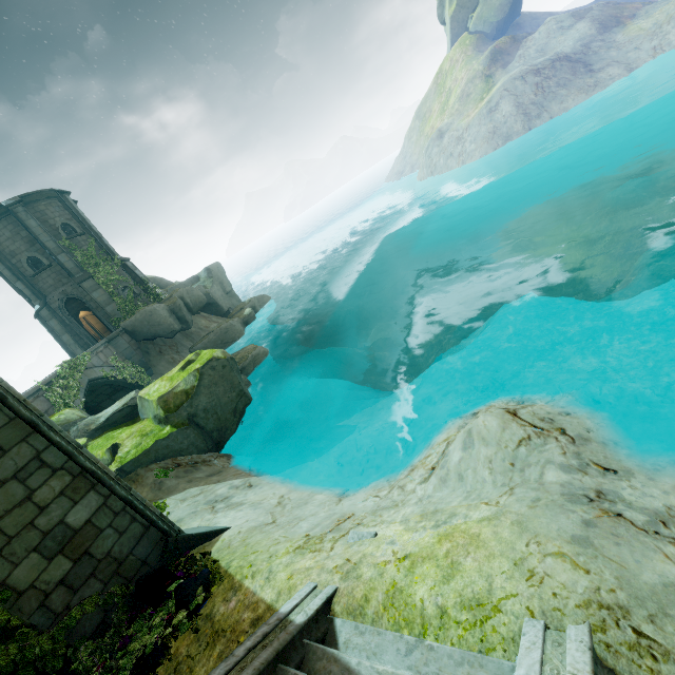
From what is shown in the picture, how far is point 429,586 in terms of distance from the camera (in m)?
3.63

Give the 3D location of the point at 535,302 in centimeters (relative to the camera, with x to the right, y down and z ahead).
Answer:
(577, -103, 984)

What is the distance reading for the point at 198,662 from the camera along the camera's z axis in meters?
4.16

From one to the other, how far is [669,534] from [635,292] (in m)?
12.2

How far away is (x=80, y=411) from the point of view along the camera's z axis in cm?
1388

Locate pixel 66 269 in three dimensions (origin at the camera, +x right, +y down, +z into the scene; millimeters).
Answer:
(-17985, -4523, 22438)

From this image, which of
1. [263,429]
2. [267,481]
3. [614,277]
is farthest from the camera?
[614,277]

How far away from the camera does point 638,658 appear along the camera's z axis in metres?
2.55

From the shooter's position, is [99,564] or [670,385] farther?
[670,385]

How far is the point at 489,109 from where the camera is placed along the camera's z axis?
32.3m

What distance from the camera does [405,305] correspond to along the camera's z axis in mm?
33719

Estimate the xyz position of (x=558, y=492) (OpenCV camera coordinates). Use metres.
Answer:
(2.81, 1.97, 4.30)

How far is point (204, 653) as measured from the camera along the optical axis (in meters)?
4.22

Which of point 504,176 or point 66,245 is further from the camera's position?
point 504,176

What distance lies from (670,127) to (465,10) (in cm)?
4444

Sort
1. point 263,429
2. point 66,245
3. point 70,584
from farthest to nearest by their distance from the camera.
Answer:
point 66,245
point 263,429
point 70,584

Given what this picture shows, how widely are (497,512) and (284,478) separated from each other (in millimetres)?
5943

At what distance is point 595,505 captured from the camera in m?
3.99

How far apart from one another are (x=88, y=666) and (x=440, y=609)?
15.3ft

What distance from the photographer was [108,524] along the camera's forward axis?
17.4ft

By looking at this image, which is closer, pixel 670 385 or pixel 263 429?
pixel 670 385

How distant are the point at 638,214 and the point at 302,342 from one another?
24584 mm

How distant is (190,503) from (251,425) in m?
5.81
